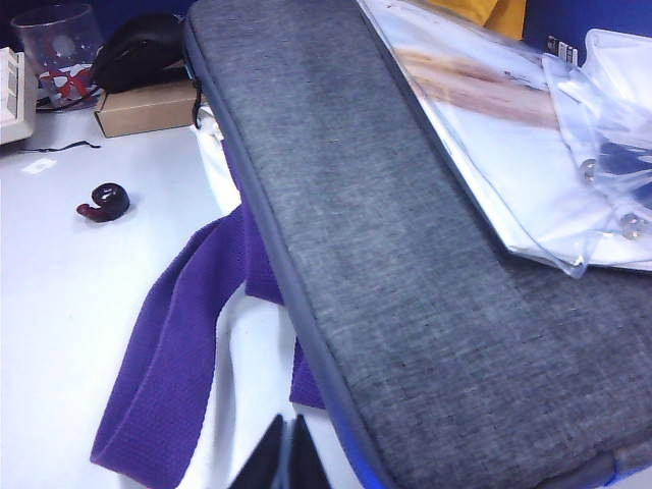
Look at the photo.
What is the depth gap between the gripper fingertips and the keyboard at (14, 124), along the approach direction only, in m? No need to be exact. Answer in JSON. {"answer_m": 0.33}
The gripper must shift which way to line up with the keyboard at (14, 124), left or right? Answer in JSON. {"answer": "left"}
